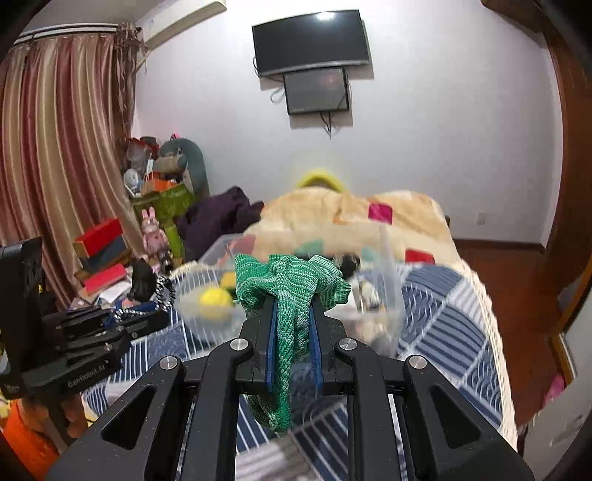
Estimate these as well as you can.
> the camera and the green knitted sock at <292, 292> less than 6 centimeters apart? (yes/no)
No
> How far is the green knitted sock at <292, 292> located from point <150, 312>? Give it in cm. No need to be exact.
Approx. 14 centimeters
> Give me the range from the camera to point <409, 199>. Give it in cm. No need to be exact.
Approx. 74 centimeters
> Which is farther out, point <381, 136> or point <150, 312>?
Point <381, 136>
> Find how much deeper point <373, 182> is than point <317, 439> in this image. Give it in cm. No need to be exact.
Approx. 132 centimeters
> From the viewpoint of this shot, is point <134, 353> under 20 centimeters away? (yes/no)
No
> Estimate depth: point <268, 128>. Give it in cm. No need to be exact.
Approx. 146 centimeters
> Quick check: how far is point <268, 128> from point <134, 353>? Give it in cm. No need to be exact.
Approx. 156 centimeters
